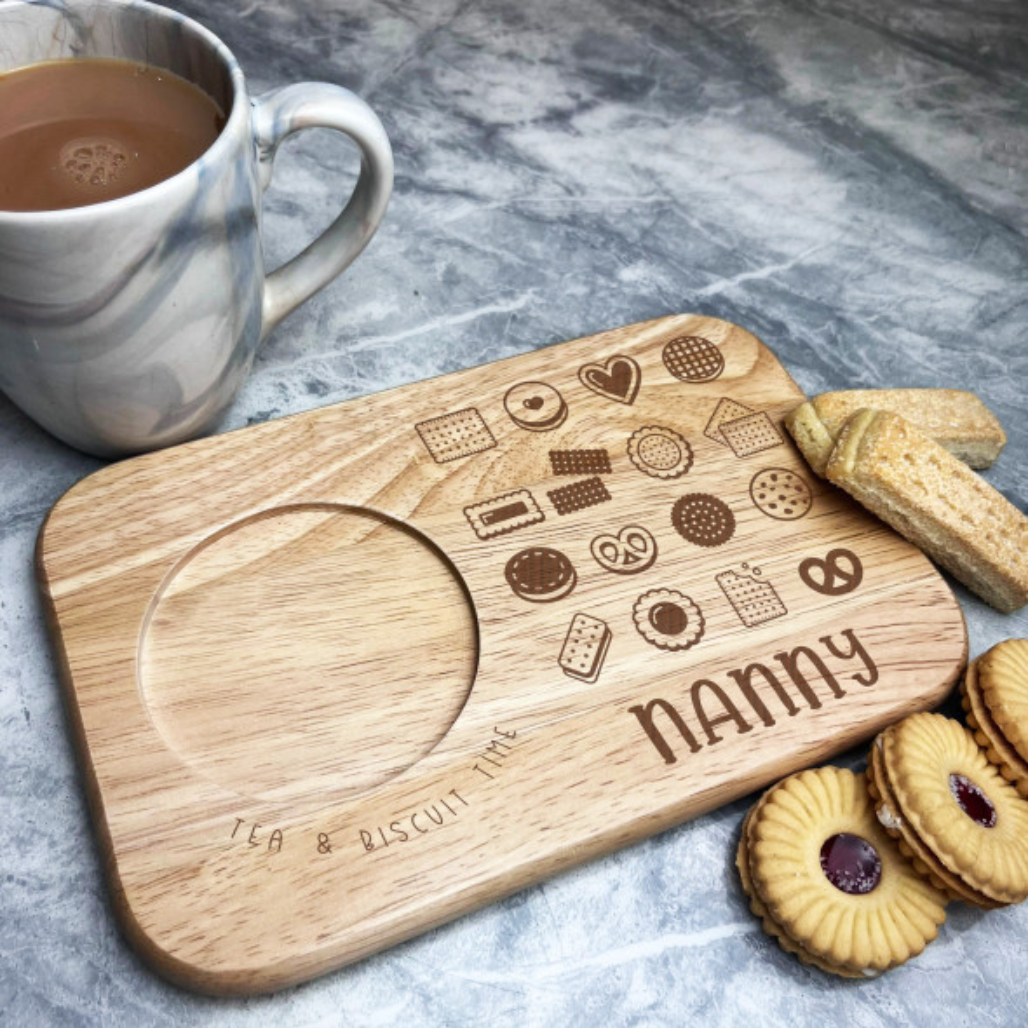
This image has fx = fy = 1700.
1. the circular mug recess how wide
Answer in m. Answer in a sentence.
The real-world width of the circular mug recess is close to 0.090m.
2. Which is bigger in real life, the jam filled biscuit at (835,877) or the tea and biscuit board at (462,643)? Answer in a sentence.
For the jam filled biscuit at (835,877) versus the tea and biscuit board at (462,643), the larger object is the tea and biscuit board.
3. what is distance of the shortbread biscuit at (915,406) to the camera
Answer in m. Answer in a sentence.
From the look of it, the shortbread biscuit at (915,406) is 0.508m from the camera.
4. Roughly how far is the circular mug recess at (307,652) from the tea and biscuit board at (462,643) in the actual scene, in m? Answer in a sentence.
The straight-line distance between the circular mug recess at (307,652) and the tea and biscuit board at (462,643) is 0.041m.
